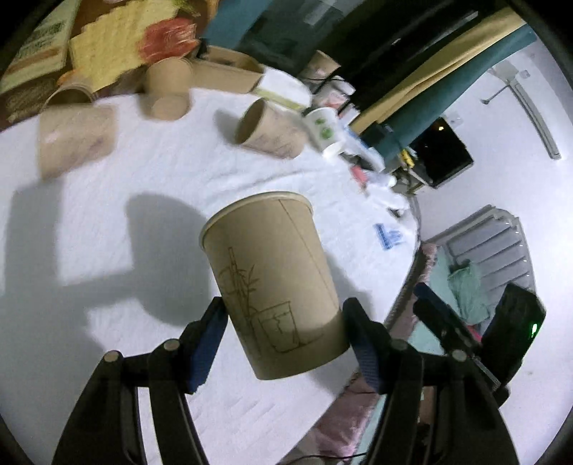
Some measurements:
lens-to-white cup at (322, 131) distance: 15 inches
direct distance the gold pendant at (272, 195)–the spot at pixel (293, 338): Gold pendant not found
